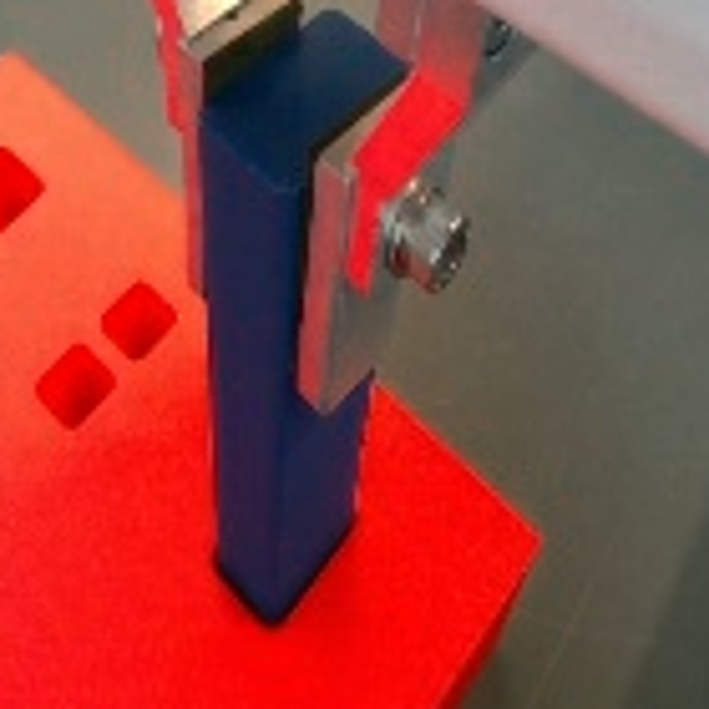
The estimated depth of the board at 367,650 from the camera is 195mm.
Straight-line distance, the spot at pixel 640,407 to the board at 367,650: 146mm.
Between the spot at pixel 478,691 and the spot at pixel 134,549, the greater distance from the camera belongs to the spot at pixel 478,691.
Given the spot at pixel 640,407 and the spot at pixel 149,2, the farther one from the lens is the spot at pixel 149,2.
